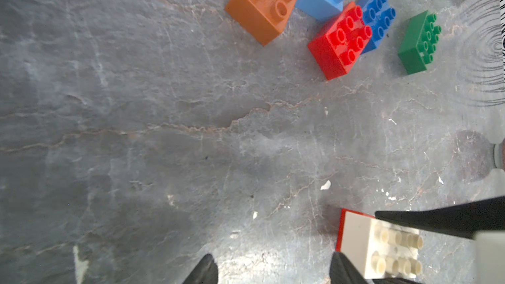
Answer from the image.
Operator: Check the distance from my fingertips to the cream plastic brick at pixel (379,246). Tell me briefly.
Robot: roughly 3.0 inches
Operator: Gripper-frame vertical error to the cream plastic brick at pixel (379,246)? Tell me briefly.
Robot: Move the gripper 1.1 inches down.
